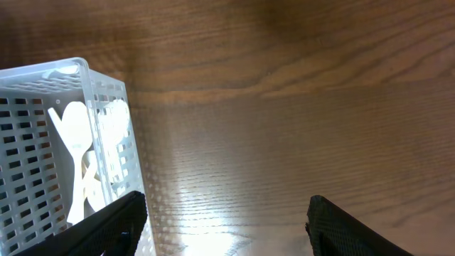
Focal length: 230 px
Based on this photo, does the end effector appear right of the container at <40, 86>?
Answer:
Yes
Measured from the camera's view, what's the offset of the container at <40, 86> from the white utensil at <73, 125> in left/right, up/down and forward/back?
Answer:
0.7 in left; 1.6 in up; 1.1 in back
